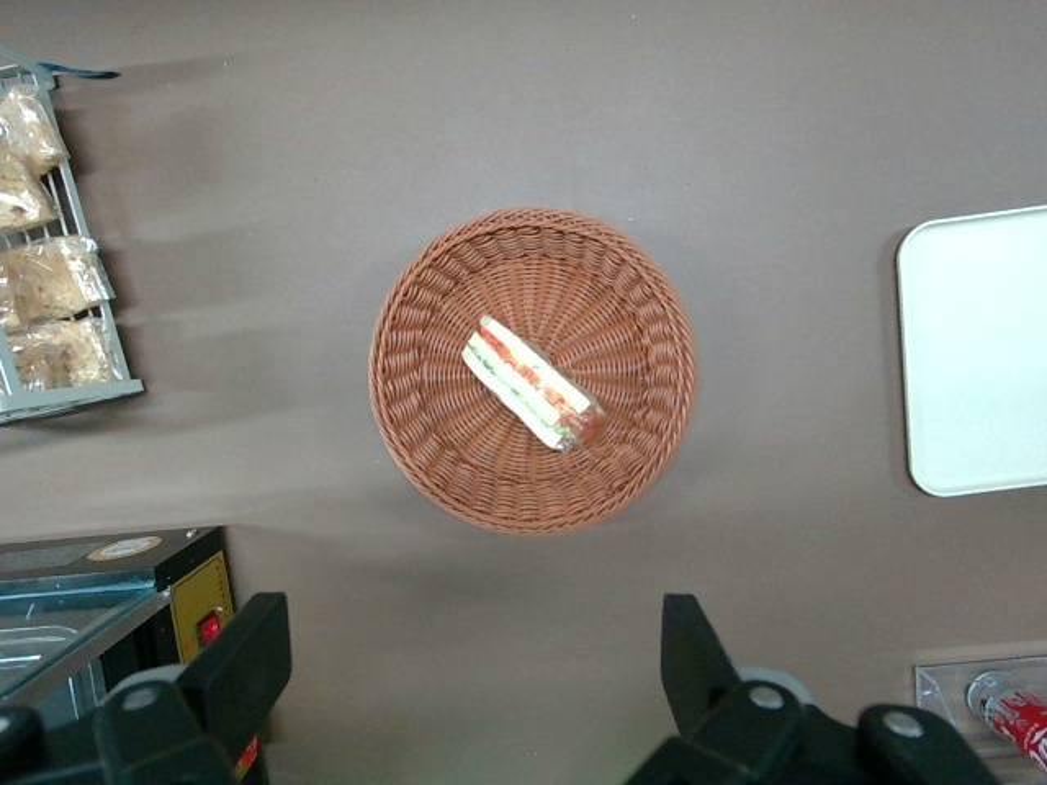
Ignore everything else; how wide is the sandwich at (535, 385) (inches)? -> 2.0 inches.
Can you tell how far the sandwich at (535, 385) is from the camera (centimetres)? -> 52.4 centimetres.
